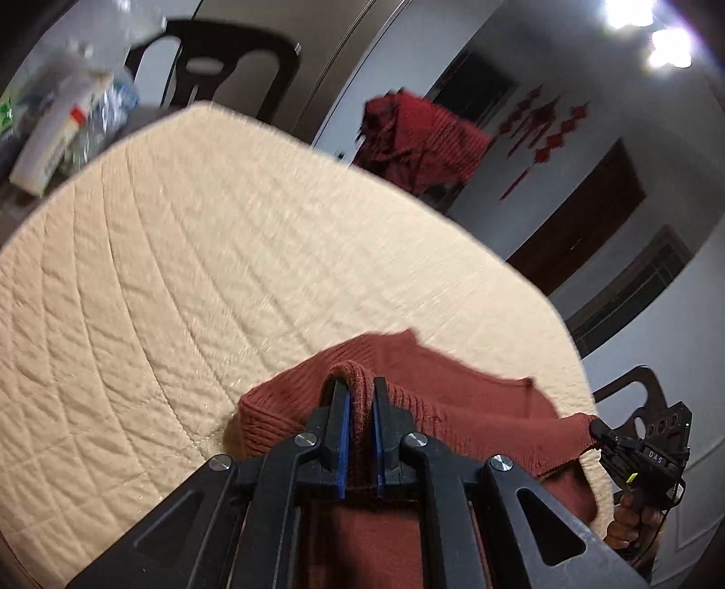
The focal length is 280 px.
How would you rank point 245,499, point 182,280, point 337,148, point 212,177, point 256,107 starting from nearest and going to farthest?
1. point 245,499
2. point 182,280
3. point 212,177
4. point 256,107
5. point 337,148

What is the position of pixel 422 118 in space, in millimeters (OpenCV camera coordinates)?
(231, -691, 813)

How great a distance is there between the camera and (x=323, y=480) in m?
0.066

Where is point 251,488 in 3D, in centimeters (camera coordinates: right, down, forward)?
(-3.0, 5.0, 6.3)

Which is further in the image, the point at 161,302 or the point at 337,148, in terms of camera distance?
the point at 337,148

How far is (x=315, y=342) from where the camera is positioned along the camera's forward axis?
18.7 centimetres

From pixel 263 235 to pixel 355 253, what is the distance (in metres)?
0.095

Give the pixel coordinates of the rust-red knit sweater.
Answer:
(476, 408)

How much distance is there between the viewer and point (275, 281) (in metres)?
0.200

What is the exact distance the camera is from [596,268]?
2.129 metres

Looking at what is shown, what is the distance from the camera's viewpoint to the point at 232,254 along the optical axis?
0.193 metres

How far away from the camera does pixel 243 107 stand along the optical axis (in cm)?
48.1

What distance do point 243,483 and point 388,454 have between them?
0.139ft

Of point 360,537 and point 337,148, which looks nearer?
point 360,537

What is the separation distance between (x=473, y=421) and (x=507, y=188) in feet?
9.534

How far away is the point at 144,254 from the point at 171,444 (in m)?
0.127

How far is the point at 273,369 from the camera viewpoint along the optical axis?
15.9cm

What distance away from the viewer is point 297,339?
181 mm
